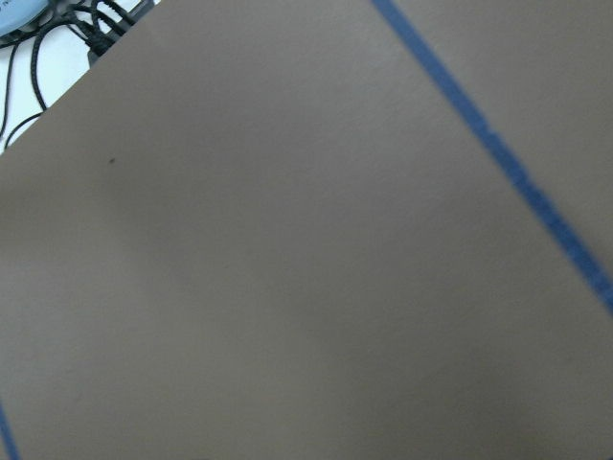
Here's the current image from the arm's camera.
The distance from the camera to the surface at x=87, y=319 is thirty-two centimetres.
Comparing the surface at x=44, y=329 and the surface at x=553, y=206, the more distant object is the surface at x=44, y=329.
As the crow flies, the surface at x=171, y=29 to the surface at x=87, y=319 is twenty-two centimetres.
The range from the camera to the surface at x=171, y=29 is thirty-two centimetres.
The range from the camera to the surface at x=103, y=260 is thirty-two centimetres.
The 3D distance between the surface at x=426, y=81 and the surface at x=103, y=260 comes to twenty-five centimetres.
The range from the camera to the surface at x=426, y=81 is twenty-six centimetres.
From where the picture was taken, the surface at x=178, y=215 is about thirty-one centimetres away.
